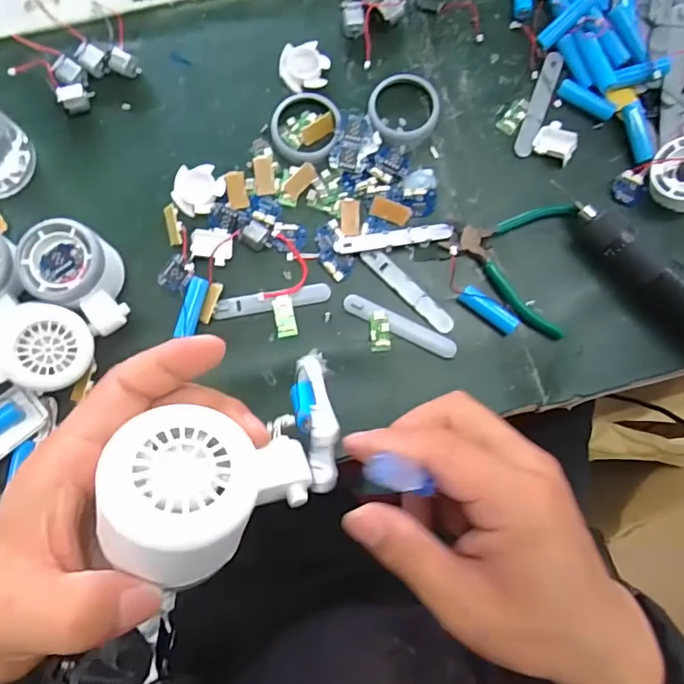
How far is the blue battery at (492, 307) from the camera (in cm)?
40.7
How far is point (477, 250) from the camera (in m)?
0.409
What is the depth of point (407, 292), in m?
0.413
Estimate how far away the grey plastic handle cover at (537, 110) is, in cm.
43.8
